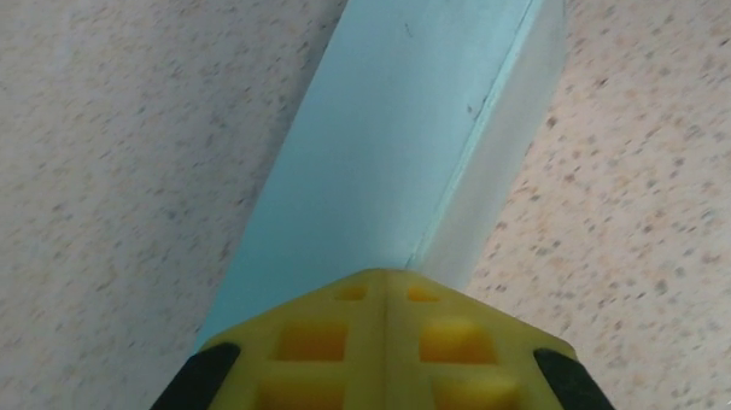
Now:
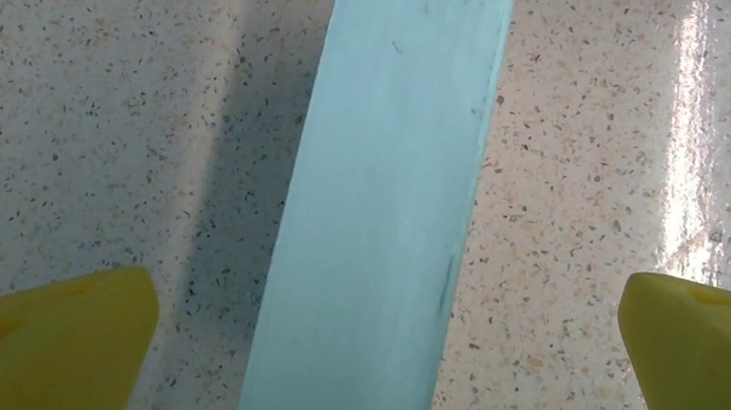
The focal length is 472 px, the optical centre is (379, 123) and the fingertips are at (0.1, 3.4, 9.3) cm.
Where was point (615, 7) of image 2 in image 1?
[711, 37]
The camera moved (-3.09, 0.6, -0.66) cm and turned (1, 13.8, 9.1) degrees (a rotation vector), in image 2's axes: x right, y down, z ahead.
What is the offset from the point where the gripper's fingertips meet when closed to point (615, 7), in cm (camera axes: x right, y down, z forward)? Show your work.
Match in image 1: (711, 37)
Lens distortion: small
Without the rotation = (711, 37) rotated by (-1, -13.8, -9.1) degrees = (549, 18)
Parallax in x = 549 − 615 = -66 px
Pixels from centre = 549 − 379 = 170 px
Depth = (focal length × move right − pixels from centre × move ahead) ÷ parallax = (472 × (-3.09) − 170 × (-0.66)) ÷ (-66) = (-1458.48 − (-112.2)) ÷ (-66) = -1346.28 ÷ (-66) = 20.4 cm
Right of the camera ≈ 10.3 cm
Down from the camera ≈ -5.1 cm
From the fingertips = (right, down, depth) − fingertips = (10.3, -5.1, 20.4) − (0.1, 3.4, 9.3) = (10.2, -8.5, 11.1) cm
Between the fingers? no
